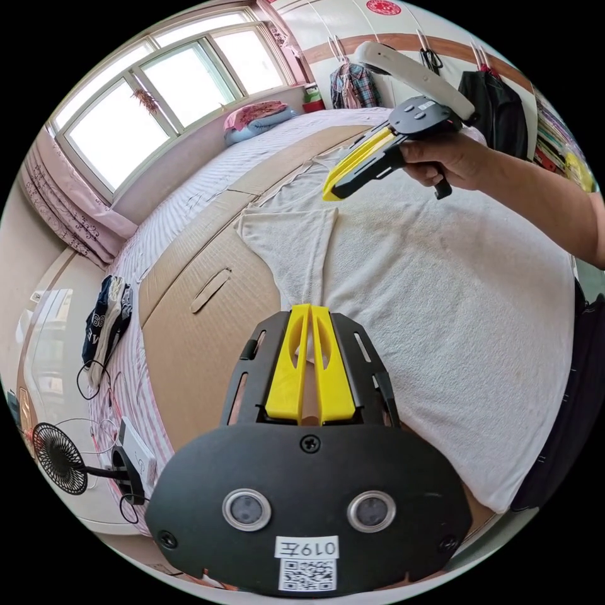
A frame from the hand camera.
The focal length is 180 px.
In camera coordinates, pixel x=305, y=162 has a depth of 53.0 cm.
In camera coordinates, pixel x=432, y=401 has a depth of 16.8 cm.
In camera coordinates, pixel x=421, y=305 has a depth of 22.4 cm.
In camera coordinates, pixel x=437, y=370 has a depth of 18.2 cm.
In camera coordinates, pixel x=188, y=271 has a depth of 48.5 cm.
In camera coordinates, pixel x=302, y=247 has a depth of 34.7 cm.
